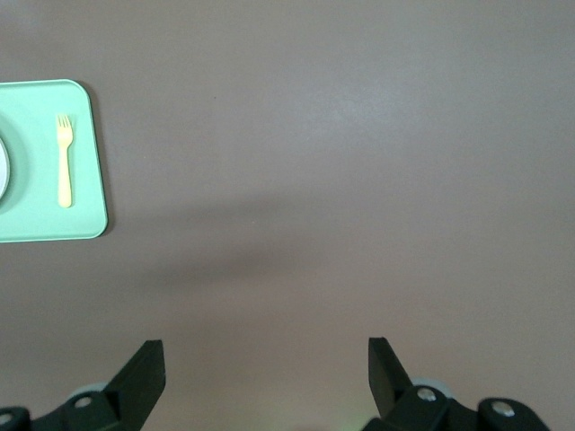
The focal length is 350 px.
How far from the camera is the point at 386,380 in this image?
0.391 feet

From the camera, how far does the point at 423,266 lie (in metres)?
0.61

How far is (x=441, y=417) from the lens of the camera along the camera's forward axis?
9.5 cm

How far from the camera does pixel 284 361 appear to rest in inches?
25.73

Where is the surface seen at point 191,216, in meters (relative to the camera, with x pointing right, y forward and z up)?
(-0.171, 0.606, 0.000)

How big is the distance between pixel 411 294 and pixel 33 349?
724 mm

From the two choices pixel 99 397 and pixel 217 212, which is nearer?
pixel 99 397

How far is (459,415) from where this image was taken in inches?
3.97

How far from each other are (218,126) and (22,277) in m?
0.46

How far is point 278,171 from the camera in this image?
587 mm

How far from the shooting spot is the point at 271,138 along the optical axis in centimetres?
57.7

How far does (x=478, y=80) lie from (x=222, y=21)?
1.369ft

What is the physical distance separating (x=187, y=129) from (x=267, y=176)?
15.4 cm

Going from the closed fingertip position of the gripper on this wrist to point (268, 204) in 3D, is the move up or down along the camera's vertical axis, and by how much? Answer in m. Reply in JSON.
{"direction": "up", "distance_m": 0.081}

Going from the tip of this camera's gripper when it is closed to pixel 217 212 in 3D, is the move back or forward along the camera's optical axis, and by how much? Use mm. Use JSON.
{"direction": "forward", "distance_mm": 440}

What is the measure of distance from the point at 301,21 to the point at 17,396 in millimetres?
879

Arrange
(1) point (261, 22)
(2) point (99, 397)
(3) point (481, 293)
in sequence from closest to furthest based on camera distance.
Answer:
(2) point (99, 397), (1) point (261, 22), (3) point (481, 293)

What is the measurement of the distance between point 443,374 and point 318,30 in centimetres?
64.7

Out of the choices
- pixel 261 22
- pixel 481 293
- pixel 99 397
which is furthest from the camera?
pixel 481 293

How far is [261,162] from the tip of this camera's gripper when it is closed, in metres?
0.45

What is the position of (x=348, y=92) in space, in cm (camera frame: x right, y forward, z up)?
(9.4, 55.9, 20.2)

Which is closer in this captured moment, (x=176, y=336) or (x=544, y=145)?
(x=544, y=145)

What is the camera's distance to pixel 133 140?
1.917ft

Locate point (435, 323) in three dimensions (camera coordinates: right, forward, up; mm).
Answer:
(265, 630, -195)

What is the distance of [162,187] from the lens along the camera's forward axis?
59.8 cm

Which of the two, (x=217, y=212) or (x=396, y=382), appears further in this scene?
(x=217, y=212)

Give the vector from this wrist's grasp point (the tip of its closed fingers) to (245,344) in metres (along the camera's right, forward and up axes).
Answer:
(-0.072, 0.485, -0.179)
